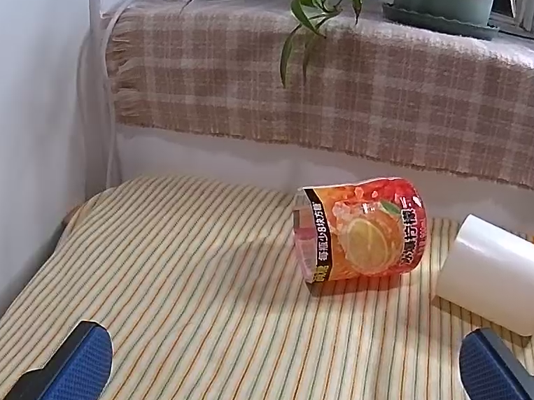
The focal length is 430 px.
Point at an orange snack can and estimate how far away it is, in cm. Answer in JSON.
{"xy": [367, 228], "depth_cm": 32.4}
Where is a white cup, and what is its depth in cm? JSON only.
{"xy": [503, 278], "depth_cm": 29.3}
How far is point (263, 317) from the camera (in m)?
0.33
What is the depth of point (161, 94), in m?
0.45
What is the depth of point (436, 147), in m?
0.41
